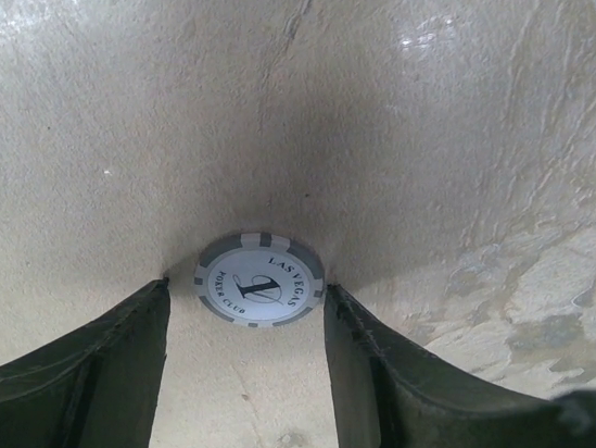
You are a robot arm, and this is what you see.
Looking at this photo, is pixel (415, 240) or pixel (559, 56) farther from where the picture was taken?
pixel (415, 240)
pixel (461, 10) or pixel (193, 424) nearer to camera
pixel (461, 10)
Let me know the depth of pixel (342, 44).
10.1 centimetres
Tell me how far into the scene pixel (4, 166) sits, measured from the camera.
11.9 centimetres
For this image, determine the depth of pixel (289, 83).
10.6 centimetres
How far is it from pixel (342, 44) over to pixel (289, 83)?
1.4 centimetres
If I drew a straight line from pixel (461, 10) to pixel (415, 240), how long would it be?
6.4 centimetres
